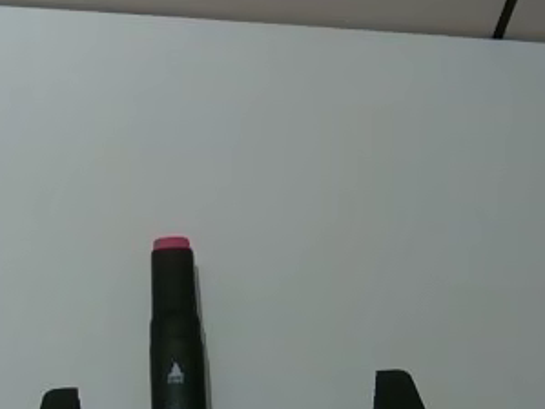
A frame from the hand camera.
depth from camera for pixel 239,187
(Unit: centimeters)
Answer:
26.9 centimeters.
depth from camera for pixel 270,238
(Unit: centimeters)
Answer:
25.7 centimeters.
depth from camera for pixel 62,398
(Unit: centimeters)
Answer:
16.3 centimeters.
depth from camera for pixel 179,375
(Unit: centimeters)
Answer:
20.0 centimeters.
